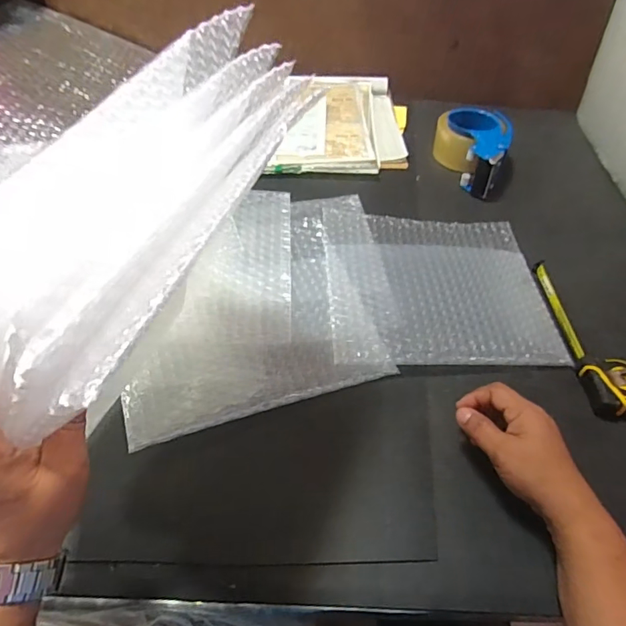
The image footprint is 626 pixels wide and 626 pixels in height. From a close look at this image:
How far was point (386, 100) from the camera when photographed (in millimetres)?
818

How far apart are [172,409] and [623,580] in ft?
1.205

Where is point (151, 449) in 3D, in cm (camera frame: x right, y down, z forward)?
(-13.3, 11.5, 40.8)

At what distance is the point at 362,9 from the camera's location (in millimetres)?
803

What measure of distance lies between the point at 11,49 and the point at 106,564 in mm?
721

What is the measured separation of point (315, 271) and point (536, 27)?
24.02 inches

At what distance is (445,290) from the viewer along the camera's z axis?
0.510 meters

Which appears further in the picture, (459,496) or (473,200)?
(473,200)

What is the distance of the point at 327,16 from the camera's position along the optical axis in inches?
32.12

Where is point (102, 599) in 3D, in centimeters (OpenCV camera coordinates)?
(-15.4, 21.2, 35.7)

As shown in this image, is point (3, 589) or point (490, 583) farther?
point (490, 583)

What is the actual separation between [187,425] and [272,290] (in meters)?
0.163

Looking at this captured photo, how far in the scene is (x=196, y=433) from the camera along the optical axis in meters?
0.420

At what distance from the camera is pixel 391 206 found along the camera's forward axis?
649 millimetres

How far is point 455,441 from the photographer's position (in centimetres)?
42.4

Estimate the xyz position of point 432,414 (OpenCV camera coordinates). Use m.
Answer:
(0.117, 0.099, 0.448)

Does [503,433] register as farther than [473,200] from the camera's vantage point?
No

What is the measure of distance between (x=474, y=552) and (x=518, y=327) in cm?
23.4

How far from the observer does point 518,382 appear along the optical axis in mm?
466

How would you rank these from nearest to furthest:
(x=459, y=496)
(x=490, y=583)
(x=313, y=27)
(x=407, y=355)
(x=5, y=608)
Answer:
(x=5, y=608) → (x=490, y=583) → (x=459, y=496) → (x=407, y=355) → (x=313, y=27)

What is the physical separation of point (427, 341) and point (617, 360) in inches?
7.72

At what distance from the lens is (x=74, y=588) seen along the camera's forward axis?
0.359 m

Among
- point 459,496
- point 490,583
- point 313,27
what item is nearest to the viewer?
point 490,583
